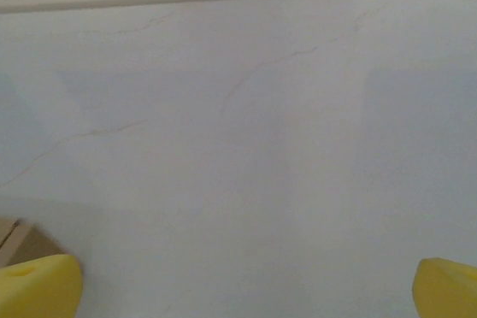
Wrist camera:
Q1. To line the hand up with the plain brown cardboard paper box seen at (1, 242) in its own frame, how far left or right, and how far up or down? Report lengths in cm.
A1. You'd move 10.9 centimeters left and 3.0 centimeters down.

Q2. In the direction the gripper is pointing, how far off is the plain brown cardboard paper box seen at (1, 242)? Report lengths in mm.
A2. Looks like 44 millimeters.

